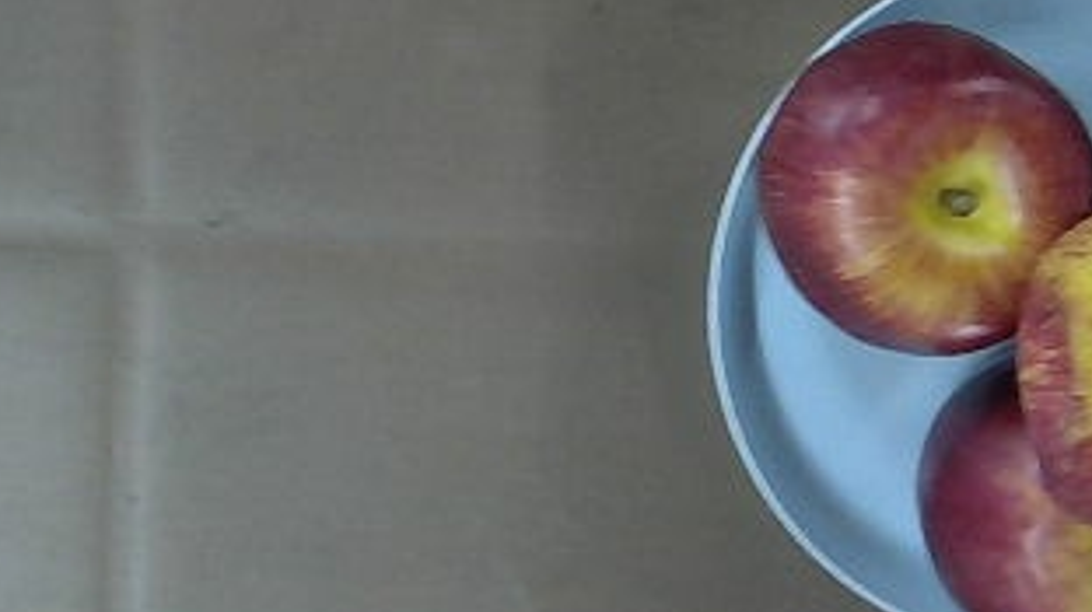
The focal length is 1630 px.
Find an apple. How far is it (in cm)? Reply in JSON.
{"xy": [929, 162], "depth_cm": 36.5}
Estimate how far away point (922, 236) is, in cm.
36.5
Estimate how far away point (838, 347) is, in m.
0.436
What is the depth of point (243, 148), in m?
0.439
